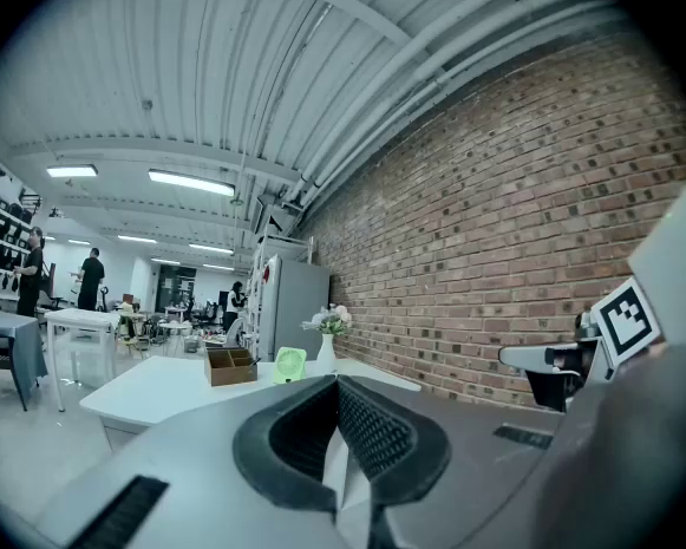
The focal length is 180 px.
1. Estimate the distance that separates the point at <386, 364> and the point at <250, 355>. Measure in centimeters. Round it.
Around 82 cm, point to point.
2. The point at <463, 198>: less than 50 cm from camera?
No.
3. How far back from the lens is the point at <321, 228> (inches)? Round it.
Around 88 in.
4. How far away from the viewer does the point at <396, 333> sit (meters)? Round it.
It's roughly 1.05 m from the lens.
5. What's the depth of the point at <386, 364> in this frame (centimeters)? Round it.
Depth: 106 cm.
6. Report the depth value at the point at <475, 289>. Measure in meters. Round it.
0.72 m, roughly.
